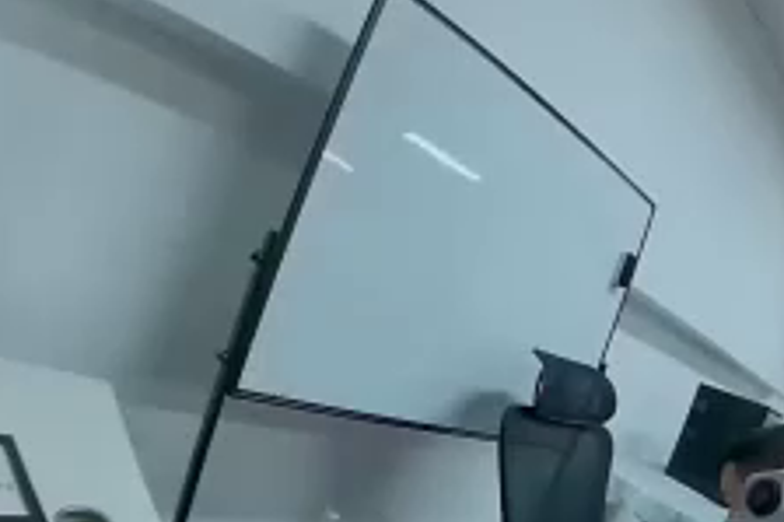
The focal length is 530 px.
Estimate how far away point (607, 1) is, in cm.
159.1
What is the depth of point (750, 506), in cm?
21.1
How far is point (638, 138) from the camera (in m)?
1.845
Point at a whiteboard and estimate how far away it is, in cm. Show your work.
Position in the image: (460, 232)
Edges: (396, 423), (520, 81)
Size in pixels = √((520 - 396)² + (423 - 81)²) = 364 px
Real size ≈ 89.6 cm
Depth = focal length × real size / size in pixels = 530 × 89.6 / 364 = 130.5 cm
